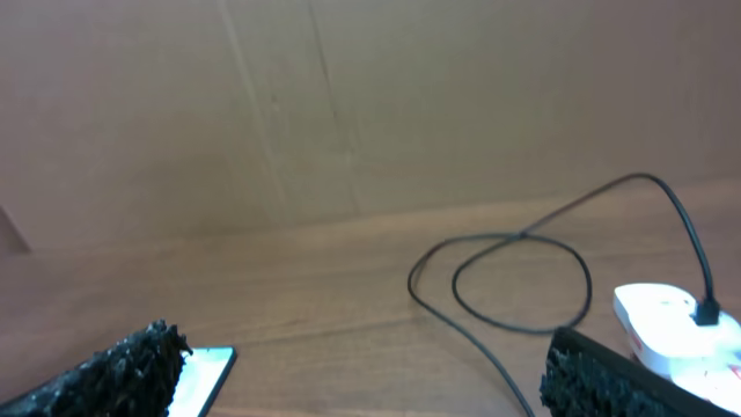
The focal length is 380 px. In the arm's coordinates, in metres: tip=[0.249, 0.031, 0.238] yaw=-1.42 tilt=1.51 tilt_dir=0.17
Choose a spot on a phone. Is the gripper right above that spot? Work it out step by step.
Phone: at (206, 366)
Going straight down, the gripper lands: below the image
Gap right in the image ≈ -0.243 m
Gap up in the image ≈ 0.223 m
Image right, in the arm's axes = (cos(yaw), sin(yaw)) = (cos(-1.42), sin(-1.42)) = (0.150, -0.989)
Image up, in the arm's axes = (-sin(yaw), cos(yaw)) = (0.989, 0.150)
Move = gap right · image right + gap up · image up = -0.243 · (0.150, -0.989) + 0.223 · (0.989, 0.150) = (0.184, 0.274) m
Goal = tip + move = (0.249, 0.031) + (0.184, 0.274) = (0.433, 0.305) m
Distance to move = √(0.184² + 0.274²) = 0.330 m
Lined up (within 0.02 m)? 0.330 ≥ 0.02, so no
